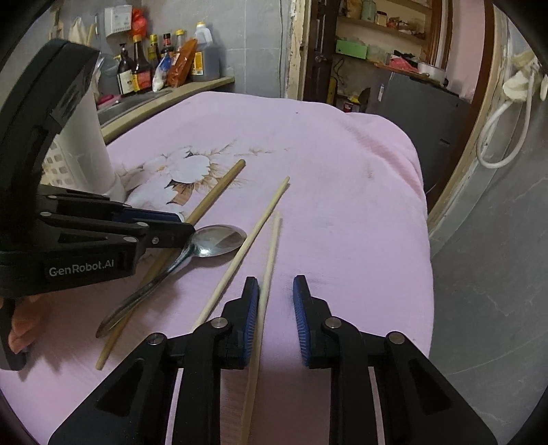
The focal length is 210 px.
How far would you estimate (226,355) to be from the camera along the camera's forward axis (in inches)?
2.44

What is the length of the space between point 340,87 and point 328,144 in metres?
1.809

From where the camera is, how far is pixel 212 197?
0.182 m

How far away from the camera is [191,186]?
194 mm

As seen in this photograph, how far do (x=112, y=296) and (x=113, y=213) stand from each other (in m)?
0.061

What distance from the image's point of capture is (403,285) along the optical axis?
0.406 ft

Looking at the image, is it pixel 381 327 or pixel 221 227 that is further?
pixel 221 227

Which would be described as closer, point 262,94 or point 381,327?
point 381,327

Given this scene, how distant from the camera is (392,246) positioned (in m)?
0.146

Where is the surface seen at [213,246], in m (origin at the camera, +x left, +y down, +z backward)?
(0.040, 0.012, -0.139)

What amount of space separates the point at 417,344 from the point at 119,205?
227 mm

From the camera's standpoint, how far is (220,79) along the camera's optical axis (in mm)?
609

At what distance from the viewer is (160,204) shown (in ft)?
0.573

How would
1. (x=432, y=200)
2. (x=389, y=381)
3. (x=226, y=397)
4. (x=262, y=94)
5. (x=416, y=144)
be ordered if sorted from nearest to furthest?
(x=389, y=381) < (x=226, y=397) < (x=262, y=94) < (x=432, y=200) < (x=416, y=144)

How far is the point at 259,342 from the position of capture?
0.341 ft

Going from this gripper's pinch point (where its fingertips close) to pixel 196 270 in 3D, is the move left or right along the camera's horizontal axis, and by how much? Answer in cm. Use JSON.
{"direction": "left", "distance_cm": 5.2}

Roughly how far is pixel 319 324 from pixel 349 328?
0.013 metres

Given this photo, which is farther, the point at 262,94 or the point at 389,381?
the point at 262,94

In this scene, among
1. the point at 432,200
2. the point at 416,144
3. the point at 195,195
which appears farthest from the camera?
the point at 416,144

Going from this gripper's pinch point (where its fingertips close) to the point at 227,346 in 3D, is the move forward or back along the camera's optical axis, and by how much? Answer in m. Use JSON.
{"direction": "back", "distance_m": 0.062}

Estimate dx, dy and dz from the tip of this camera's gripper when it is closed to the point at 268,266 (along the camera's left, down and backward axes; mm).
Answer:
(4, -12, -8)

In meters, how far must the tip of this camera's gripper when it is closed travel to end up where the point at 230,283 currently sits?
0.027

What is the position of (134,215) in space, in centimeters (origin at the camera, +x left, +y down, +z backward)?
(9.8, -1.0, -12.7)

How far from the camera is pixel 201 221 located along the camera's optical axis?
16.5 cm

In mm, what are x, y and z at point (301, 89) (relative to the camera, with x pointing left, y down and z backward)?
(-108, -501, -636)

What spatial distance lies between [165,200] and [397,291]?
207mm

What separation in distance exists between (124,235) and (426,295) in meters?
0.194
